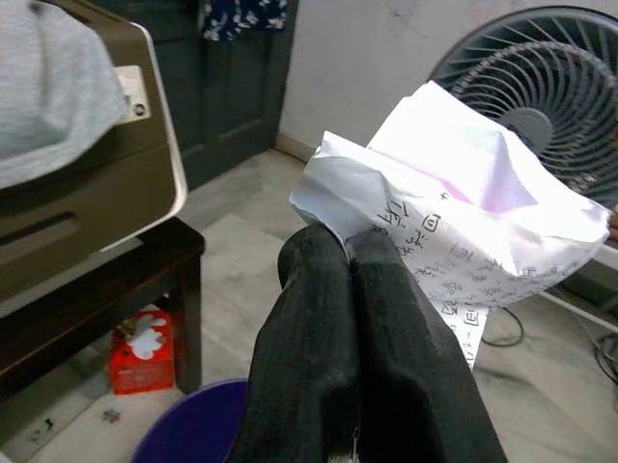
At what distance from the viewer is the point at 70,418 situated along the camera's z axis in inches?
29.13

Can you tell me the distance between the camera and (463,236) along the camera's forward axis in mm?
96

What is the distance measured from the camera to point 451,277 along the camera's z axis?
0.348 ft

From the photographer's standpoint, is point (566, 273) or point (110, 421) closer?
point (566, 273)

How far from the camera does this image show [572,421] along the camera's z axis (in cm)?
92.0

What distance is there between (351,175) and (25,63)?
11.66 inches

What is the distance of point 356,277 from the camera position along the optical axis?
0.077m

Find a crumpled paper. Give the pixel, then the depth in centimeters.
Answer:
(463, 231), 9.5 centimeters

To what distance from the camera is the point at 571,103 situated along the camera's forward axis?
0.422 m

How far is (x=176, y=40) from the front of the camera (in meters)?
0.969

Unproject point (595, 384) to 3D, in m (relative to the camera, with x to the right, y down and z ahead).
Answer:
(0.737, 0.398, 1.010)

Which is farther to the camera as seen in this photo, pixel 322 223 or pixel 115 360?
pixel 115 360

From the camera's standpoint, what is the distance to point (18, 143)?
0.280m

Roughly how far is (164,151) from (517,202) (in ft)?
1.243

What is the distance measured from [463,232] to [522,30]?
0.432m

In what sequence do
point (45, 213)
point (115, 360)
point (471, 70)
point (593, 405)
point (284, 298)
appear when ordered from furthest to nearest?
point (593, 405) → point (115, 360) → point (471, 70) → point (45, 213) → point (284, 298)

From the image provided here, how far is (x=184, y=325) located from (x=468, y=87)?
555 mm

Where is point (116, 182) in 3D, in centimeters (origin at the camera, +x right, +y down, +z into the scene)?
(-18.3, -4.4, 37.4)
